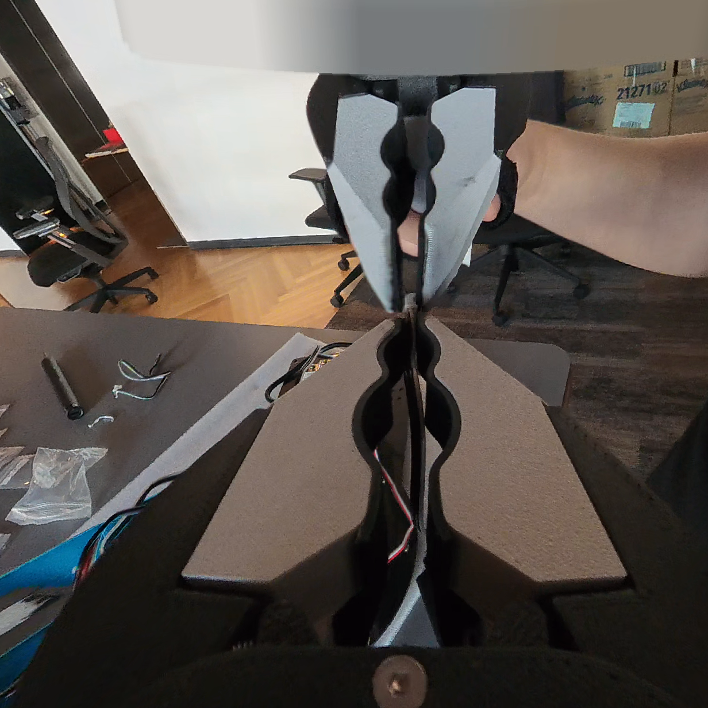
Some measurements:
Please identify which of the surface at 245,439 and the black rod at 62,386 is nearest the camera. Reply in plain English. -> Should be the surface at 245,439.
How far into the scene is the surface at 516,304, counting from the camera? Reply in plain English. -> I'd say 210.7 cm.
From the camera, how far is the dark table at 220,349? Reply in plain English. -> About 56.6 cm from the camera.
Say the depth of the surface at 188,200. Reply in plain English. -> Depth: 354.2 cm.
